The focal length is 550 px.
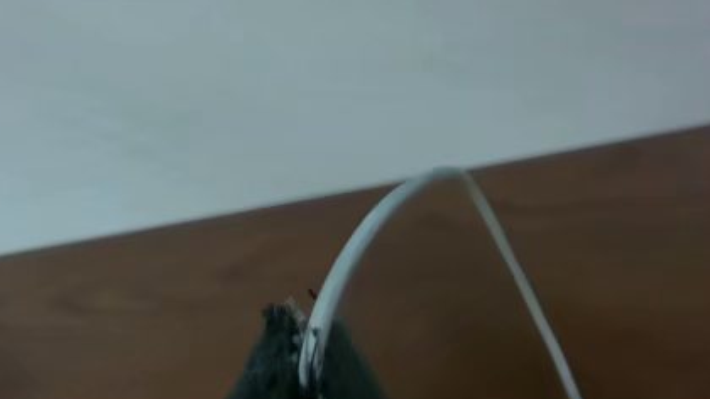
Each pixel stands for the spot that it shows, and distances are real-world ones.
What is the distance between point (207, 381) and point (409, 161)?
0.33 metres

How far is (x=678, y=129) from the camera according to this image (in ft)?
2.21

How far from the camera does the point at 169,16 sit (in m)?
0.52

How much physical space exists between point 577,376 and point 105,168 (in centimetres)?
51.9

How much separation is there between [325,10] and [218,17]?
0.351ft

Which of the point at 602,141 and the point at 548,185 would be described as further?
the point at 602,141

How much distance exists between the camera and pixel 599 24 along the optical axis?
1.908 feet

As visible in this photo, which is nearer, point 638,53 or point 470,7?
point 470,7

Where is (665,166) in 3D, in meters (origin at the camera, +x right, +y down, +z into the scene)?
(0.332, -0.037, 0.628)

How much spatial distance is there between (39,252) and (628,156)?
2.337 ft

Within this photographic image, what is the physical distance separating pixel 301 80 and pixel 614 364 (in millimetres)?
381

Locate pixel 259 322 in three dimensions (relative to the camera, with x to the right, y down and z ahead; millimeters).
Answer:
(-93, 118, 533)

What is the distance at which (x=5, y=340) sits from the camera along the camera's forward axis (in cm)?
55.3

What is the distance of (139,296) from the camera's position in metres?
0.58

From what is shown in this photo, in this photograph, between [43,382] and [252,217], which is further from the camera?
[252,217]

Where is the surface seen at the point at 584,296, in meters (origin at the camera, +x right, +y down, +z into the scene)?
(0.198, 0.084, 0.511)

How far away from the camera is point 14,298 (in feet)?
1.97

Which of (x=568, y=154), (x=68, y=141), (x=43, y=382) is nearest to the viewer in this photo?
(x=43, y=382)

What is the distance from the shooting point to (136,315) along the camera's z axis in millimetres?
558

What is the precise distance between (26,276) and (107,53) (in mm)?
298

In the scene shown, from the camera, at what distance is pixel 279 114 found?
600mm

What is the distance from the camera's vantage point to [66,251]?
2.147 ft

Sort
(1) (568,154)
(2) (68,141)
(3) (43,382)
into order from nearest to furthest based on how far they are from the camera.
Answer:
(3) (43,382), (2) (68,141), (1) (568,154)
